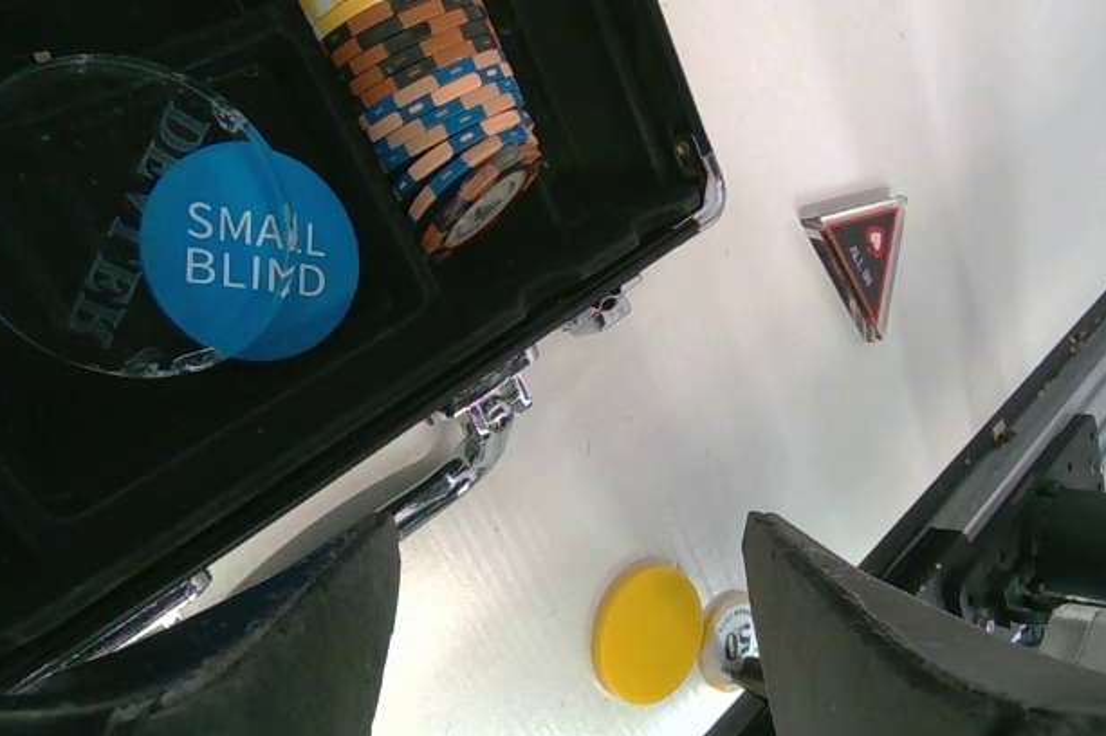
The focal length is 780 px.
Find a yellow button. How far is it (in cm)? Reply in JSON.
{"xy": [646, 632], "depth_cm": 27.7}
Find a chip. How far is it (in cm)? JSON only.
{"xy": [471, 208], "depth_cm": 18.8}
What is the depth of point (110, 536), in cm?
14.8
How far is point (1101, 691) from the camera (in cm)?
6.3
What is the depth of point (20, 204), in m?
0.144
